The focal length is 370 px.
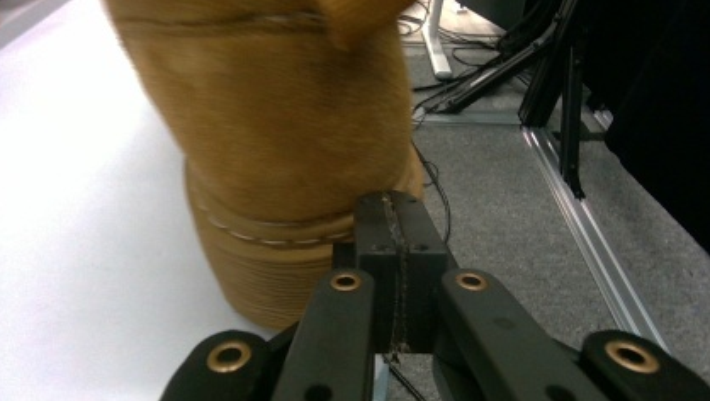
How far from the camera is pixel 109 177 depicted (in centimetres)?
19.0

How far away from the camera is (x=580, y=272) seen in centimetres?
89.8

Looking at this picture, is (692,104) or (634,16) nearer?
(692,104)

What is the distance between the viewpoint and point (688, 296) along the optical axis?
0.863 meters

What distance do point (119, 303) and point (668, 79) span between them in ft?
3.625

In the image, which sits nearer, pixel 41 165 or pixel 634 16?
pixel 41 165

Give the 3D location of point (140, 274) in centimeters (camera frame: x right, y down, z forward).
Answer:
(-8.9, 3.1, 15.2)

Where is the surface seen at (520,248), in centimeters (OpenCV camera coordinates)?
(42.1, 12.3, 93.8)

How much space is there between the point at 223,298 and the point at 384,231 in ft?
0.295

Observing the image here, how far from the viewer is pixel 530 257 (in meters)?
0.924

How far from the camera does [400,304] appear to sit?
0.261ft

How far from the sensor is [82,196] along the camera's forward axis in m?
0.180

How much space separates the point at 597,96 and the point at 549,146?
0.214 meters

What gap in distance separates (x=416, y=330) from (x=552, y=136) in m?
1.366

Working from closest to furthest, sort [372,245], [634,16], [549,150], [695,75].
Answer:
[372,245] → [695,75] → [634,16] → [549,150]

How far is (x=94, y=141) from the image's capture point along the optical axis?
20.8 centimetres

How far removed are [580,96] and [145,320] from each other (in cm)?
123.8

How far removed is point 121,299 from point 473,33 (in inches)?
77.75

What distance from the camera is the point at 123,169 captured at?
194 mm

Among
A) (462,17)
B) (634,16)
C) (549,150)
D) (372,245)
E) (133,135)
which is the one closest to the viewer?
(372,245)

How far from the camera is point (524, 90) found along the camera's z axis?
1.381 meters

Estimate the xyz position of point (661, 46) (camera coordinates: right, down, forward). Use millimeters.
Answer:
(699, -351, 840)

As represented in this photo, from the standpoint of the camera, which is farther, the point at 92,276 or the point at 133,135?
the point at 133,135
